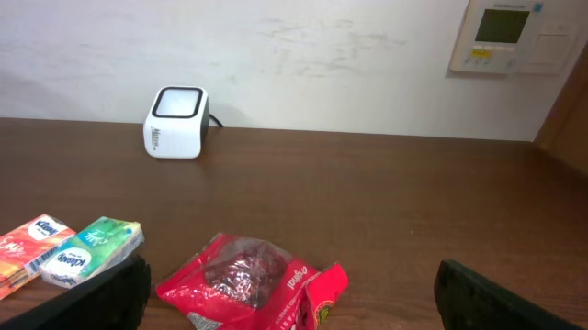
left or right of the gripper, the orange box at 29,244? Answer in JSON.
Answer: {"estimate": "left"}
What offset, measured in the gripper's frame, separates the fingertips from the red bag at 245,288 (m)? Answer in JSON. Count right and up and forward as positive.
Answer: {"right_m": -0.039, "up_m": -0.126, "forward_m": 0.110}
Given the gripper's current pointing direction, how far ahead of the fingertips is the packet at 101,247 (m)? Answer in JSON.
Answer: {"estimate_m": 0.151}
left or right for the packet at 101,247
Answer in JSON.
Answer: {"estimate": "left"}
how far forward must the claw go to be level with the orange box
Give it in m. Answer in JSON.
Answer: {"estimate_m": 0.150}
